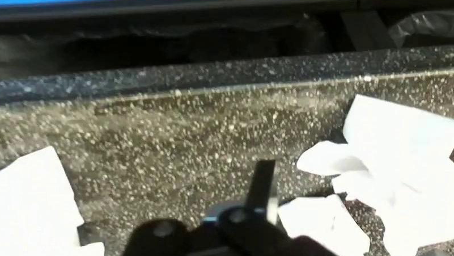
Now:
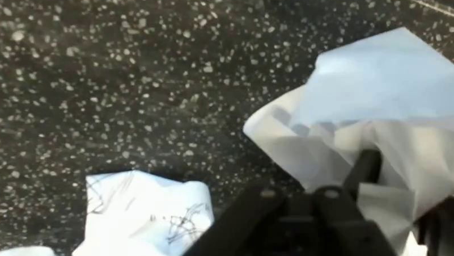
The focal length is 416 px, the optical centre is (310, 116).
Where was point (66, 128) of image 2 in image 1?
hidden
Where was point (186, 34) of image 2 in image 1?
[306, 131]
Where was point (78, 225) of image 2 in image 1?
hidden
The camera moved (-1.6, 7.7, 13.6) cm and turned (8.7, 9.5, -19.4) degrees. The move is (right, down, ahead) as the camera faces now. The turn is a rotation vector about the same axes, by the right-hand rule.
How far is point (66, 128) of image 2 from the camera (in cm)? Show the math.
Same point in image 1: hidden, so can't triangulate
Depth ~ 17.5 cm
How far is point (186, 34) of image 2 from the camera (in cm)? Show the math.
Same point in image 1: (306, 131)
Lens distortion: small
With the camera's turn undone = (306, 131) rotated by (-8.7, -9.5, 19.4) degrees = (221, 181)
Parallax in y = 181 - 34 = 147 px
Pixels from centre = 181 - 116 = 65 px
Depth = (focal length * move down - pixels from centre * move ahead) / parallax = (416 * 7.7 - 65 * 13.6) / 147 = (3203.2 - 884) / 147 = 2319.2 / 147 = 15.8 cm
